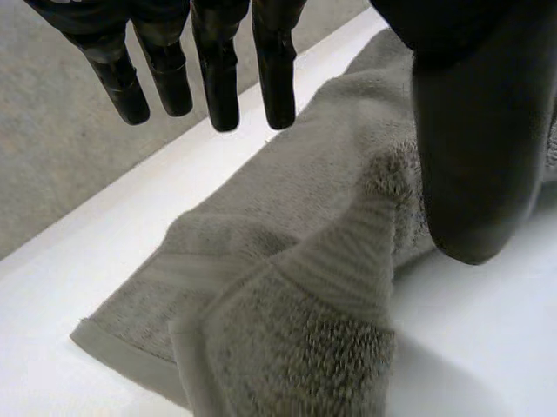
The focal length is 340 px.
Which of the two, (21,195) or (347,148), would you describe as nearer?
(347,148)

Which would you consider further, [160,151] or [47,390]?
[160,151]

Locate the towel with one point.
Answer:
(296, 287)

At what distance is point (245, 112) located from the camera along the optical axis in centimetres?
65.4

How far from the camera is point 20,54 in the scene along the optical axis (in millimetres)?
547

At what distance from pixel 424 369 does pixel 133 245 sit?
337mm

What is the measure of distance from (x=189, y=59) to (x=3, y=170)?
1.281 feet

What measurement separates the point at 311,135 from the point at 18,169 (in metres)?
0.53

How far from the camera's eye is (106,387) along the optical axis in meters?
0.22

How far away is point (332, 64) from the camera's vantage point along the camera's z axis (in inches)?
26.84

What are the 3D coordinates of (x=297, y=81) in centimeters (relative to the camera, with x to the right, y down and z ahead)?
(3.6, -26.4, 68.9)

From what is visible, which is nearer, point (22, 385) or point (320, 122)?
point (22, 385)

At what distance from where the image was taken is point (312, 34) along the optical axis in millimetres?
834

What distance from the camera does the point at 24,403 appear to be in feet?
0.81

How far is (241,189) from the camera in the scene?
0.34 m

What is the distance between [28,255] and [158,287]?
0.41m

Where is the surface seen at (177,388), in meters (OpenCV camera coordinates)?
(-0.059, 0.103, 0.197)

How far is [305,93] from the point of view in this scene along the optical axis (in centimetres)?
62.4
